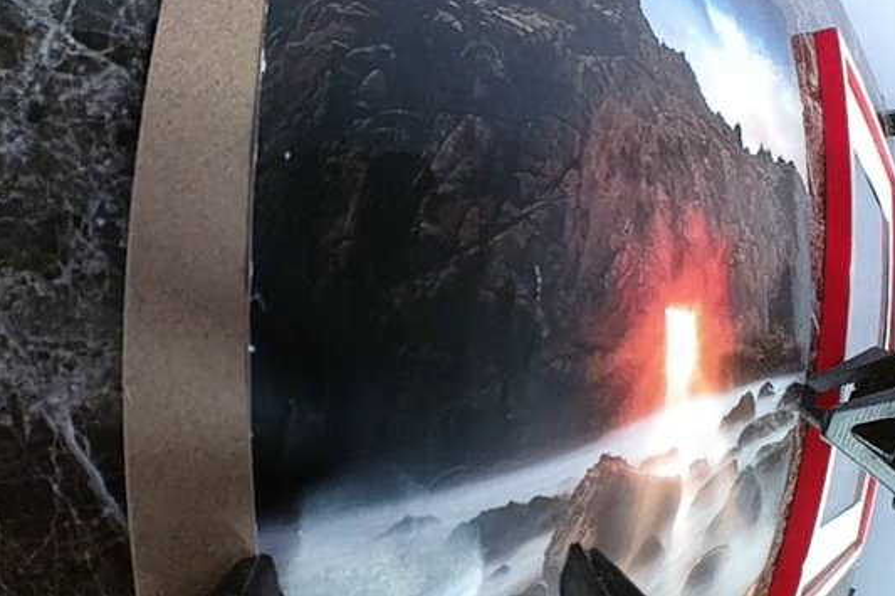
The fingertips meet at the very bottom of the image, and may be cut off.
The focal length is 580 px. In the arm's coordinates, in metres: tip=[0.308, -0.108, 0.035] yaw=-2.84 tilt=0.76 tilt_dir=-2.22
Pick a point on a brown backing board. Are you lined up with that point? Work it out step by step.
Brown backing board: at (185, 291)
Spot straight below the gripper: (360, 543)
Error right in the picture ~ -0.031 m
Error up in the picture ~ 0.053 m
Picture right, in the arm's axes = (cos(yaw), sin(yaw)) = (cos(-2.84), sin(-2.84)) = (-0.955, -0.297)
Picture up, in the arm's axes = (-sin(yaw), cos(yaw)) = (0.297, -0.955)
Move = error right * picture right + error up * picture up = -0.031 * (-0.955, -0.297) + 0.053 * (0.297, -0.955) = (0.045, -0.041) m
Target = tip + move = (0.308, -0.108) + (0.045, -0.041) = (0.353, -0.149) m
Length of the move = sqrt(0.045**2 + (-0.041)**2) = 0.061 m
Lined up (within 0.02 m)? 0.061 >= 0.02, so no
